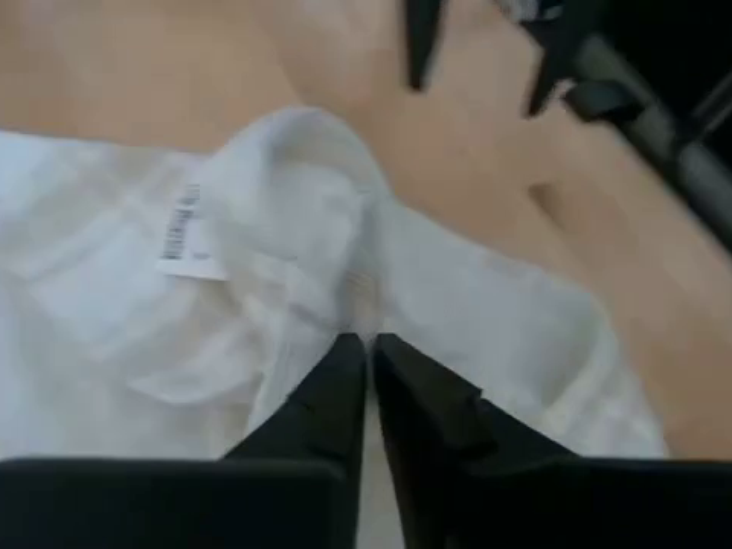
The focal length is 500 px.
Which side of the frame should the white fabric seen at (25, 348) be slid toward to align with the gripper? right
How do I get the white label seen at (188, 260) to the location of the white fabric seen at (25, 348)? Answer in camera directions: left/right, up/down, forward/back. Report lengths in cm. 5 centimeters left, 3 centimeters down, 2 centimeters back
